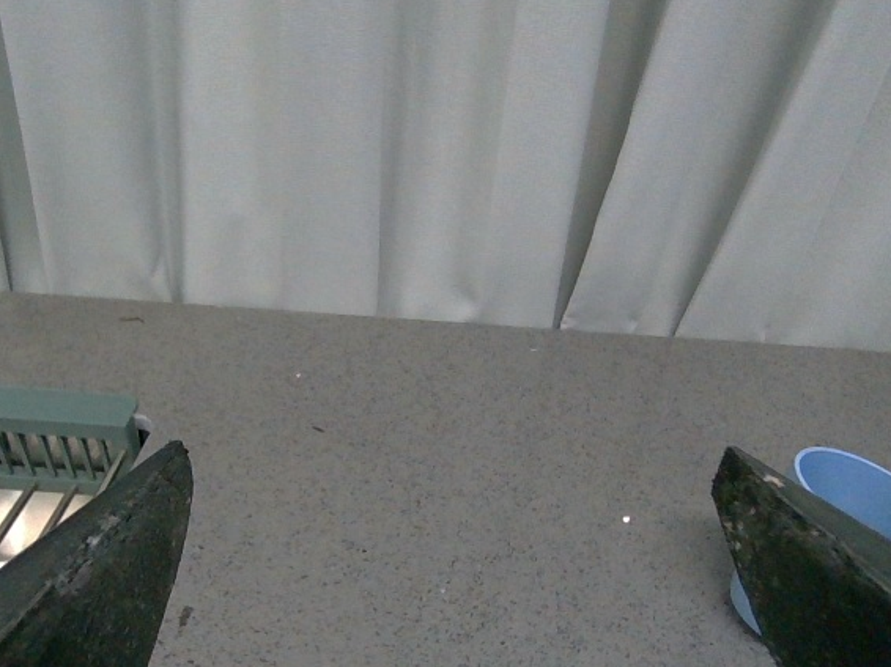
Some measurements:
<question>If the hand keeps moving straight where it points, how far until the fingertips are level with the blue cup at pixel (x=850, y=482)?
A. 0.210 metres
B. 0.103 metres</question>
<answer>A</answer>
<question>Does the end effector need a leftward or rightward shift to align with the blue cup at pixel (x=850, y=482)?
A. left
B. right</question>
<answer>B</answer>
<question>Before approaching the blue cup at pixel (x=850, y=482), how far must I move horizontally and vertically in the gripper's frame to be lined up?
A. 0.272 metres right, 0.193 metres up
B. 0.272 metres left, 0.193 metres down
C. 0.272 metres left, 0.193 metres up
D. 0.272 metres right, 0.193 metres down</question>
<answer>D</answer>
